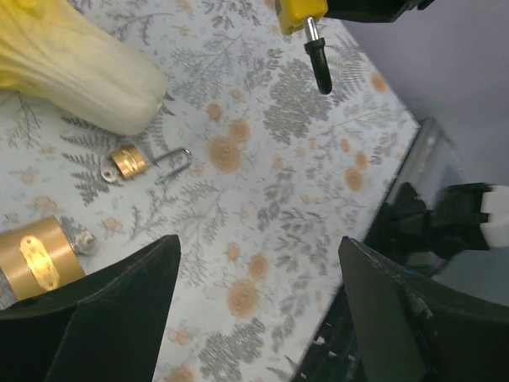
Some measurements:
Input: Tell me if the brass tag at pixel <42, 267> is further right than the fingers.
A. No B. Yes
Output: A
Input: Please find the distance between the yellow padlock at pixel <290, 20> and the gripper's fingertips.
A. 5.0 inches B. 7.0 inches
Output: A
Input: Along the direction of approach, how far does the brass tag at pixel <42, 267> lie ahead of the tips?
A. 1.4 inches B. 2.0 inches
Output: B
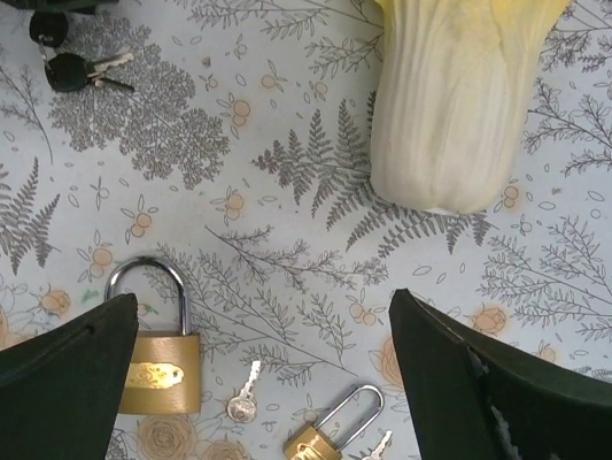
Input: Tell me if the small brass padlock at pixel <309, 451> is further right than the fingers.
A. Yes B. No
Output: A
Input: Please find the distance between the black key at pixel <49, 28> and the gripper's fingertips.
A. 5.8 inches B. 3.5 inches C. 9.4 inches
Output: C
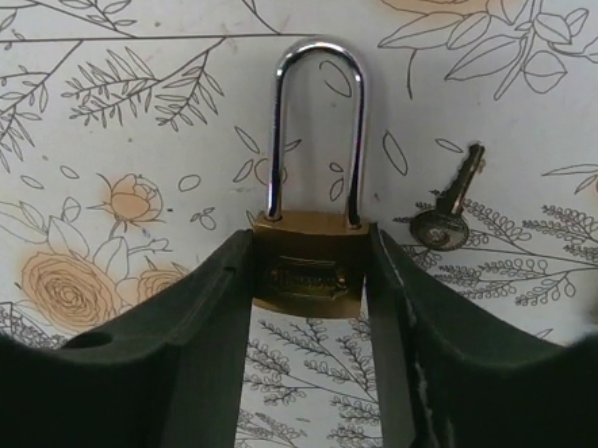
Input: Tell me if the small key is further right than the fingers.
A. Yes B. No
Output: A
